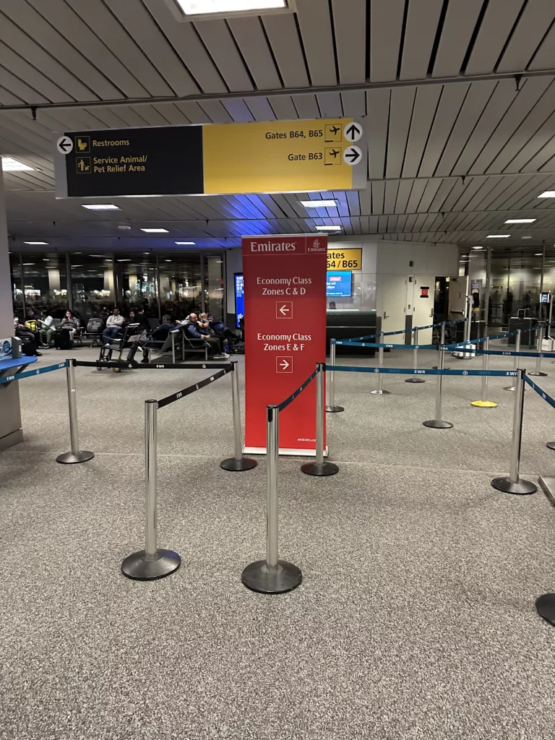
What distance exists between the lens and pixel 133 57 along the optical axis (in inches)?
145

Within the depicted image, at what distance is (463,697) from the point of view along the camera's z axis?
205 centimetres

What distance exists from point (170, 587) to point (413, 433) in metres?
3.83

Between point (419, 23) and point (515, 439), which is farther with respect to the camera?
point (515, 439)

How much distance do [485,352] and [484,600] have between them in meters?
4.15

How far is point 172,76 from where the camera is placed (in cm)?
401

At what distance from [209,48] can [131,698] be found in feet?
13.1

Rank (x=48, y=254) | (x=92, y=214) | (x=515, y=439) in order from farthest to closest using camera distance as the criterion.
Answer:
(x=48, y=254) > (x=92, y=214) > (x=515, y=439)

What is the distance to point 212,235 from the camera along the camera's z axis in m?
14.3

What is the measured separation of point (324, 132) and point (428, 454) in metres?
3.27

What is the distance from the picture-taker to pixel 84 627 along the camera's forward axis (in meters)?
2.49

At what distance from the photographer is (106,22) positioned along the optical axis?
3.26 m

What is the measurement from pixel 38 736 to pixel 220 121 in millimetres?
5419

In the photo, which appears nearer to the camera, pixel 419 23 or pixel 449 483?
pixel 419 23

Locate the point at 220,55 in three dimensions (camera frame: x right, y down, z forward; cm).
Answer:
(-42, -234, 364)

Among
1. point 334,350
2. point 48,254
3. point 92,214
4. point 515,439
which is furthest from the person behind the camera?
point 48,254

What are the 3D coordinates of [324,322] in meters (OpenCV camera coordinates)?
(0.45, -0.46, 4.72)

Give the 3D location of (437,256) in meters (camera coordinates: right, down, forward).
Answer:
(5.08, -3.59, 15.55)

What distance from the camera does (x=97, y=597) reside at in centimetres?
273

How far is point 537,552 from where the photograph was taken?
10.5 ft

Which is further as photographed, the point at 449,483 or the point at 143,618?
the point at 449,483

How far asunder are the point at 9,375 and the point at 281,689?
428cm

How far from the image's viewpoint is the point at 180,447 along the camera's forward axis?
539 cm
